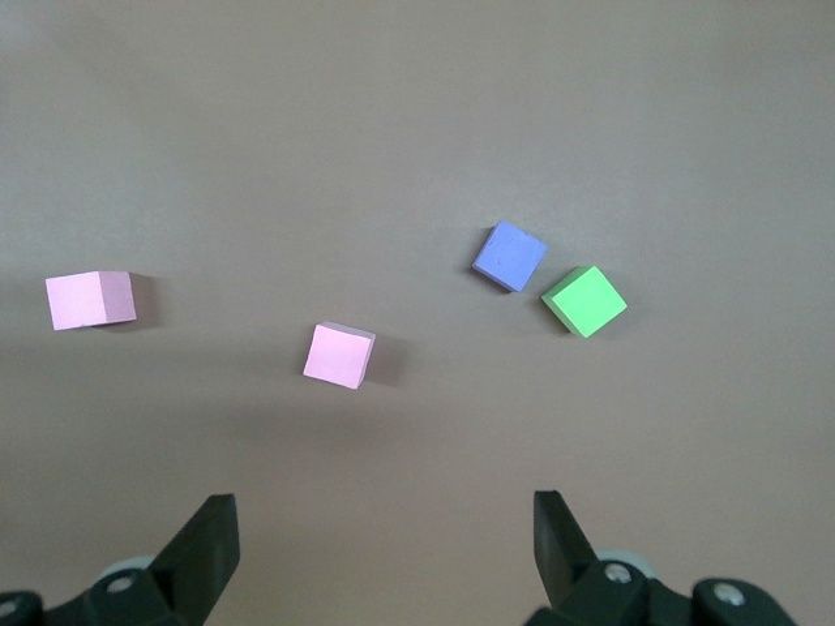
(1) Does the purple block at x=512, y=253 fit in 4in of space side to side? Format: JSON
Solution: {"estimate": true}
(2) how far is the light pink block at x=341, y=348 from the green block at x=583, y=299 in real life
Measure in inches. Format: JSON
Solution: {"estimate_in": 10.7}
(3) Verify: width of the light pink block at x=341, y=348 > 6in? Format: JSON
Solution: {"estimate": false}
